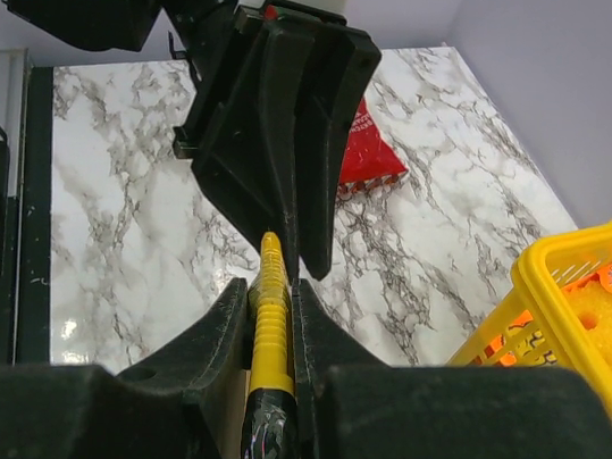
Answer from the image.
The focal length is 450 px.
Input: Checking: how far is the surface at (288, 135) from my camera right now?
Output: 21.3 centimeters.
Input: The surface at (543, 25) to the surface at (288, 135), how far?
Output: 64.1 centimeters.
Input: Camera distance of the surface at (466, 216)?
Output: 63.5 centimeters.
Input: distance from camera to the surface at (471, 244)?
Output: 61.0 centimeters.
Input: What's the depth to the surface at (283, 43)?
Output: 18.8 centimeters.
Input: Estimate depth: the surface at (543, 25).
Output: 67.3 centimeters.
